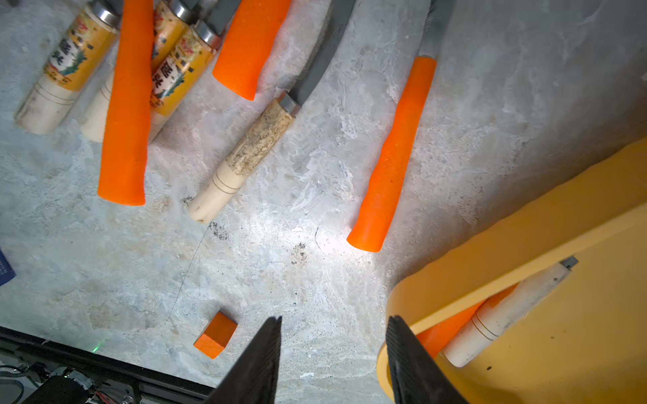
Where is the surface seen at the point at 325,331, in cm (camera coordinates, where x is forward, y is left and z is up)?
(26.7, 0.5, -14.5)

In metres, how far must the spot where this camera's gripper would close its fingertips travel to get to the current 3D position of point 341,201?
0.121

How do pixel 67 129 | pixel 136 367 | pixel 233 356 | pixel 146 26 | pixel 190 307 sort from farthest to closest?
pixel 136 367 → pixel 233 356 → pixel 190 307 → pixel 67 129 → pixel 146 26

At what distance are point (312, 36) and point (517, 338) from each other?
0.317 meters

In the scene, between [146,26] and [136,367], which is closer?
[146,26]

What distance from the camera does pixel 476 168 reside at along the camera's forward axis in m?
0.180

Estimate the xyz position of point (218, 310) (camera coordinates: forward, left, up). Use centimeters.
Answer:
(27.8, 13.6, -12.7)

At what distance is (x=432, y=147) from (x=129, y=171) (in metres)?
0.227

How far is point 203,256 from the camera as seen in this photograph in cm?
25.0

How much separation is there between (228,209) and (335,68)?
15.5 centimetres

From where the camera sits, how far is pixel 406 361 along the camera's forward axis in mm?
71

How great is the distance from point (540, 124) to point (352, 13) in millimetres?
152

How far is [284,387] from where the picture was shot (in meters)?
0.317

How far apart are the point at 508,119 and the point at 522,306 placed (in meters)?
0.142

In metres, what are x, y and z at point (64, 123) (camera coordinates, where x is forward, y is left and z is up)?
(0.213, 0.249, 0.067)

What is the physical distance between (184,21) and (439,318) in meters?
0.253

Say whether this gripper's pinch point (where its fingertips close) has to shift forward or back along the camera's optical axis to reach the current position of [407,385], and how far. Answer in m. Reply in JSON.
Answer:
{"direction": "back", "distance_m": 0.025}

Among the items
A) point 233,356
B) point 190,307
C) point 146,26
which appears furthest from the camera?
point 233,356

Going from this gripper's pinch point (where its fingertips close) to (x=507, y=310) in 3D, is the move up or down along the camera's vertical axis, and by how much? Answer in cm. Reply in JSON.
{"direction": "down", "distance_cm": 3.7}

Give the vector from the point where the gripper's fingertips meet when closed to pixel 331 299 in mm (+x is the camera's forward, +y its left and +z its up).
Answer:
(152, -2, -50)

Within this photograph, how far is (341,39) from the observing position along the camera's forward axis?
0.526ft

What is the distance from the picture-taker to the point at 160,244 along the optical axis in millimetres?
252

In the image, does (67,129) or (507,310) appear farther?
(67,129)

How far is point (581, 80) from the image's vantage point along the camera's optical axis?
151 millimetres

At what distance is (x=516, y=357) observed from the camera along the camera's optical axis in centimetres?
23.6

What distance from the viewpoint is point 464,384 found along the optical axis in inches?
9.78

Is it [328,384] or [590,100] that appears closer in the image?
[590,100]
